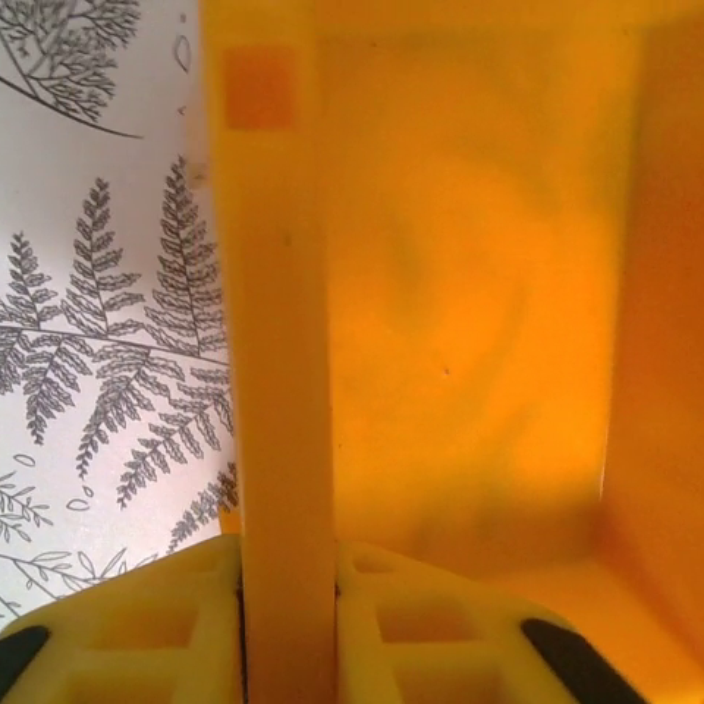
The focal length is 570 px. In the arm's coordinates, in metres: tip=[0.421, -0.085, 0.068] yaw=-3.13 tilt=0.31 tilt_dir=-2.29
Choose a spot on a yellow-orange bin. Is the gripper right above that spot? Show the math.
Yellow-orange bin: at (478, 194)
Spot straight below the gripper: (284, 562)
Offset right in the picture ≈ 0.059 m
Offset up in the picture ≈ 0.060 m
Picture right, in the arm's axes = (cos(yaw), sin(yaw)) = (cos(-3.13), sin(-3.13)) = (-1.000, -0.012)
Picture up, in the arm's axes = (-sin(yaw), cos(yaw)) = (0.012, -1.000)
Move = offset right · picture right + offset up · picture up = 0.059 · (-1.000, -0.012) + 0.060 · (0.012, -1.000) = (-0.058, -0.061) m
Target = tip + move = (0.421, -0.085) + (-0.058, -0.061) = (0.363, -0.146) m
Length of the move = √((-0.058)² + (-0.061)²) = 0.084 m
Lined up (within 0.02 m)? 0.084 ≥ 0.02, so no
